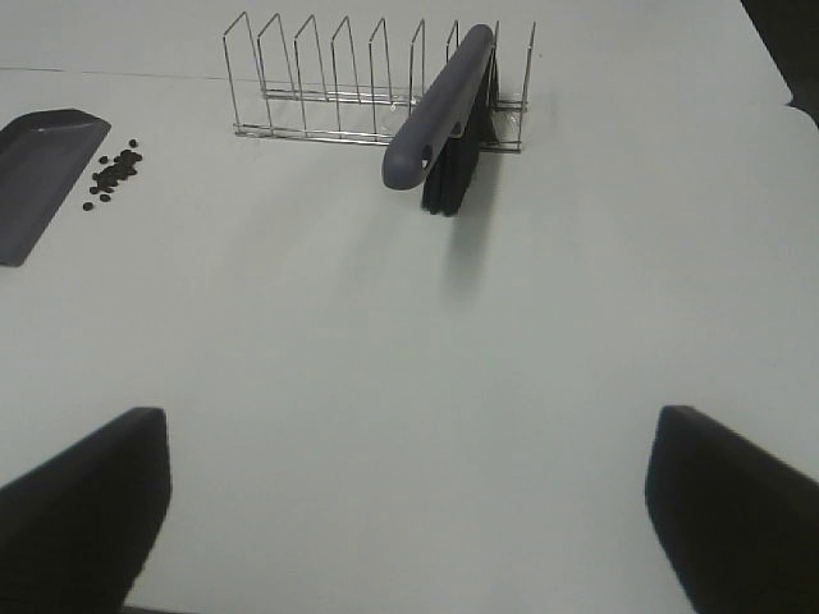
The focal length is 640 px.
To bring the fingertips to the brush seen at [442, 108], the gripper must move 0.032 metres right, 0.026 metres up and 0.384 metres forward.
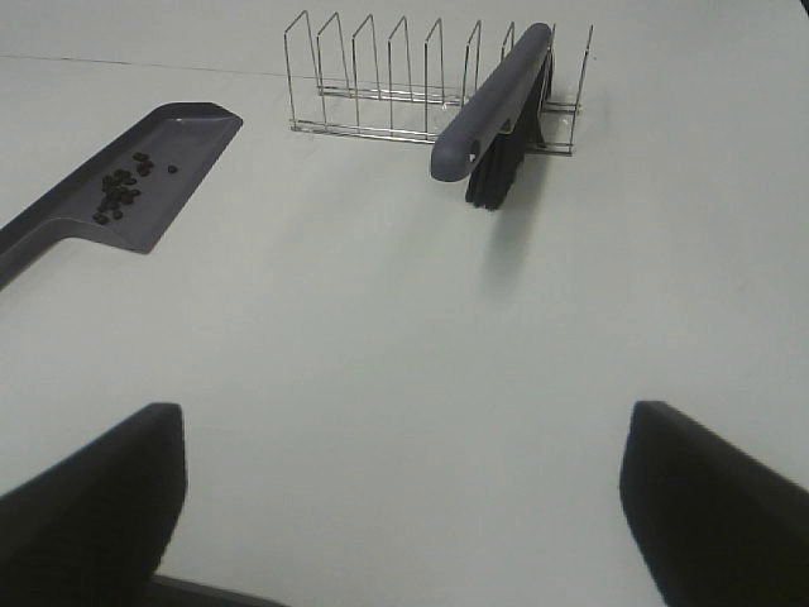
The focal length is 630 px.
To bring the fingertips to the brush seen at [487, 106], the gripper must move 0.068 metres right, 0.026 metres up and 0.375 metres forward.
